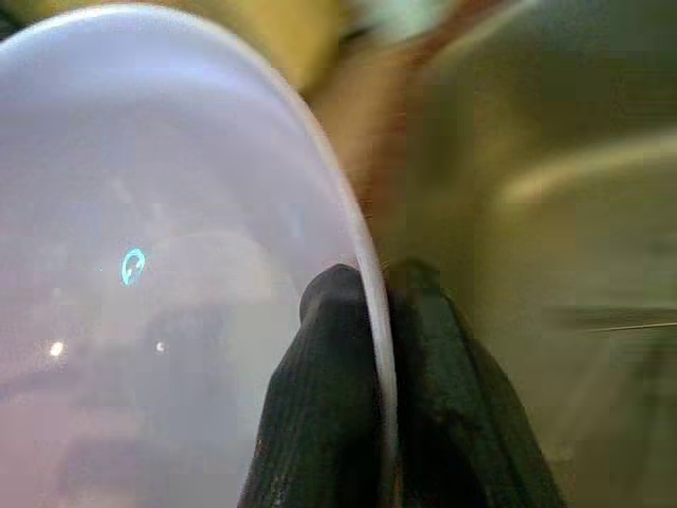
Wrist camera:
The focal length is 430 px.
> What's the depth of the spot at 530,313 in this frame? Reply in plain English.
The spot at 530,313 is at a depth of 10.8 inches.
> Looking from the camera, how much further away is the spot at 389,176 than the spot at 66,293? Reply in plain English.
The extra depth of the spot at 389,176 over the spot at 66,293 is 3.4 inches.
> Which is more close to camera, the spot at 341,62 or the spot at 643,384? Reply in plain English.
Weighing the spot at 341,62 against the spot at 643,384 for camera distance, the nearer is the spot at 643,384.
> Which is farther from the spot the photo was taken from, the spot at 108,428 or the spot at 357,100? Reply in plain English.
Comparing the spot at 357,100 and the spot at 108,428, the more distant object is the spot at 357,100.
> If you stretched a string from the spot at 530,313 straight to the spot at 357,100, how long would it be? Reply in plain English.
As the crow flies, the spot at 530,313 to the spot at 357,100 is 7.1 inches.
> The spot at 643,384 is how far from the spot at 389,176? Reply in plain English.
The actual distance between the spot at 389,176 and the spot at 643,384 is close to 6.9 inches.
